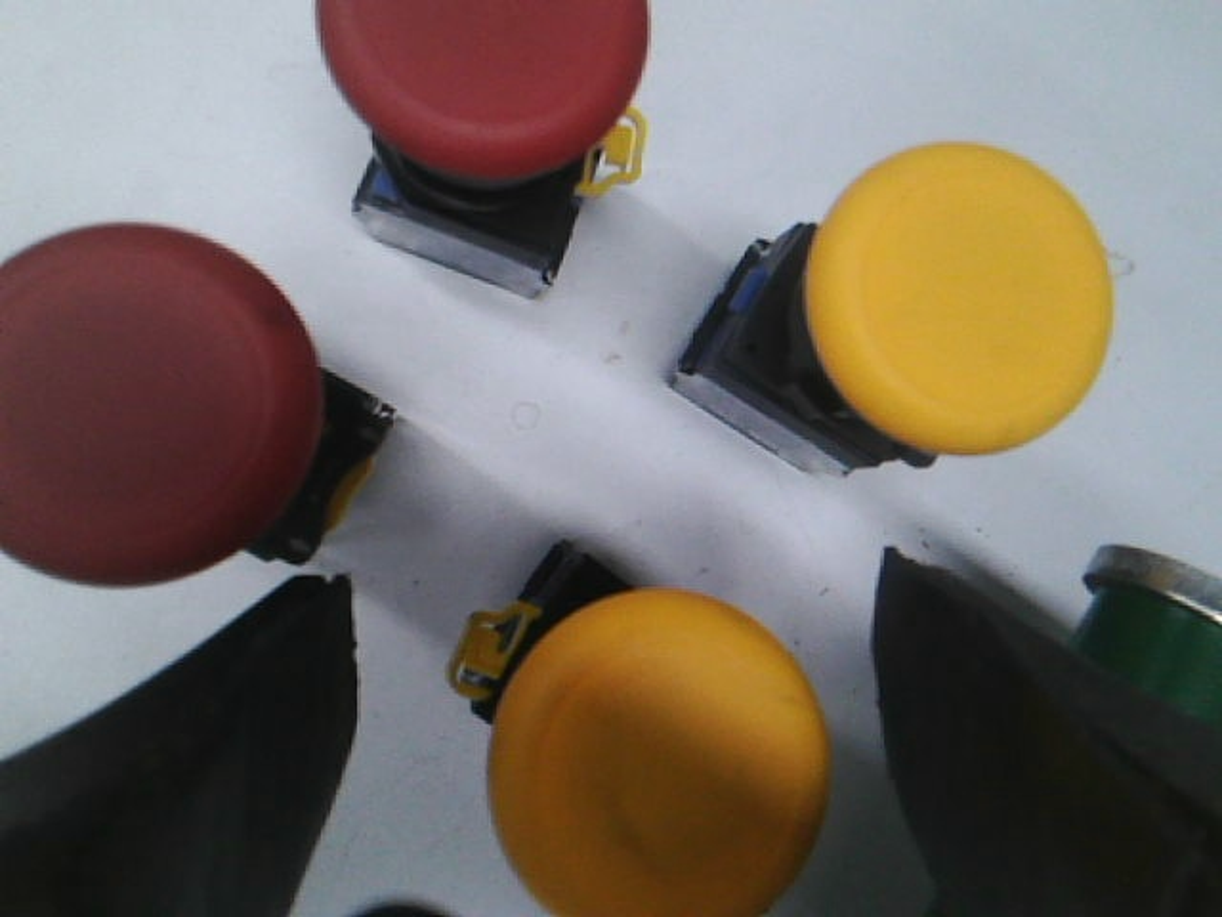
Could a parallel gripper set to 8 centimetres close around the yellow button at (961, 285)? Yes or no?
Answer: yes
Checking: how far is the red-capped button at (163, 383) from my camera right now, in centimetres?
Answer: 9.8 centimetres
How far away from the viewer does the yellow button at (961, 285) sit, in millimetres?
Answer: 113 millimetres
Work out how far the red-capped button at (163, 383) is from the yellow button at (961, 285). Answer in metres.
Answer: 0.091 metres
